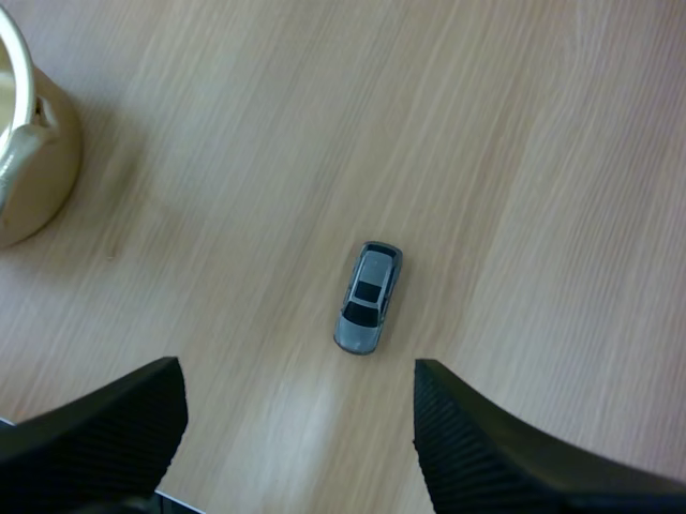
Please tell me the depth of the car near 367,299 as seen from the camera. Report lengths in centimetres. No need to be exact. Roughly 24 cm.
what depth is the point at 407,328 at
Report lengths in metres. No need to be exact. About 0.26 m from the camera.
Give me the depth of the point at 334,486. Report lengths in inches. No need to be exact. Somewhere near 10 in.
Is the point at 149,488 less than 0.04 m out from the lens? No.
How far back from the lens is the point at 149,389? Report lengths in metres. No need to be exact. The point at 149,389 sits about 0.10 m away.
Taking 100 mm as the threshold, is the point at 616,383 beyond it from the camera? Yes.
